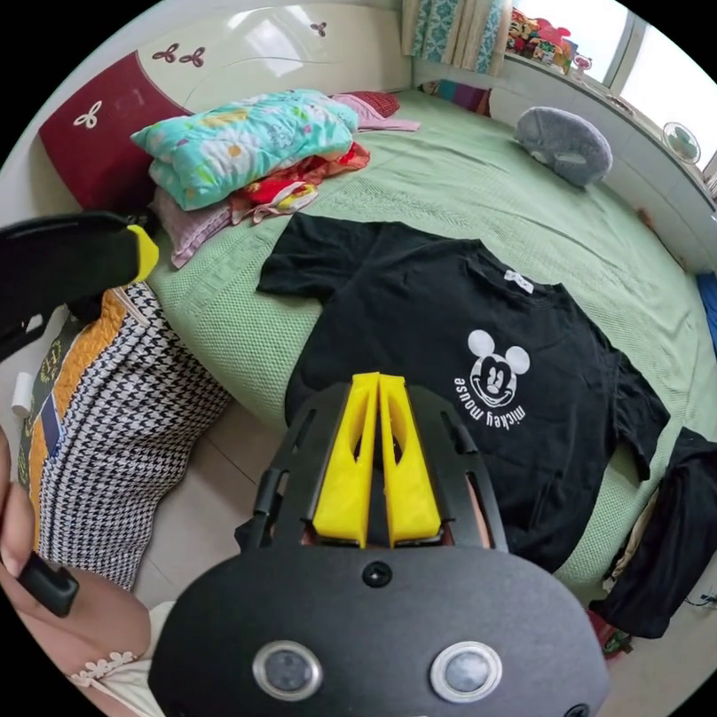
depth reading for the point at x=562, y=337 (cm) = 39.4
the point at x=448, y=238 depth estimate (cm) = 46.8
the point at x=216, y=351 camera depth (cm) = 44.7
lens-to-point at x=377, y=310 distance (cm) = 42.4
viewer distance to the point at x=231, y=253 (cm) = 50.8
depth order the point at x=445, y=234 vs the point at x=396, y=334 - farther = point at x=445, y=234
